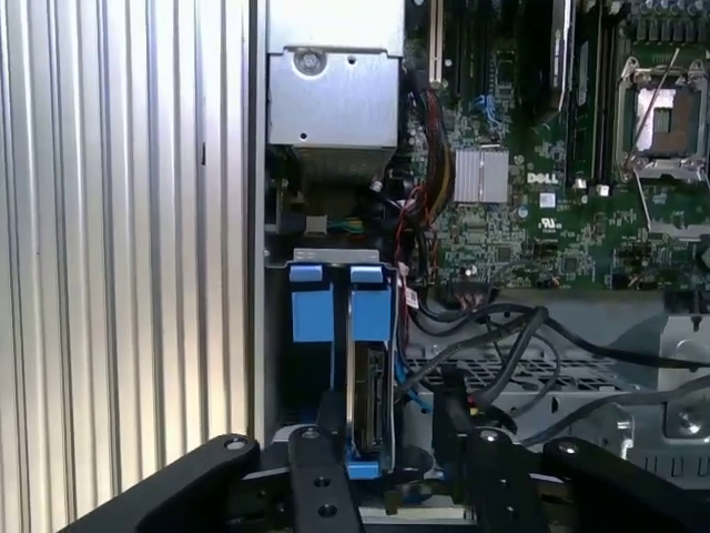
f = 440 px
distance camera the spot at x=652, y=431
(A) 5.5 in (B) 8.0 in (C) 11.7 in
C
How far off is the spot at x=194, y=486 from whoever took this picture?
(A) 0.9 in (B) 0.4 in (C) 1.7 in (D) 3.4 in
D
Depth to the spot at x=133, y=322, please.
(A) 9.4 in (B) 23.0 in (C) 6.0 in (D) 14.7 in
D
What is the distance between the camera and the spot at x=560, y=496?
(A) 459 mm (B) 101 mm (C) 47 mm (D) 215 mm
B
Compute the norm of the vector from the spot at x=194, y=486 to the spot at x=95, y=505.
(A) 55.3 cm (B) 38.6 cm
B
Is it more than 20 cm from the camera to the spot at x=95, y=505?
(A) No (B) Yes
B
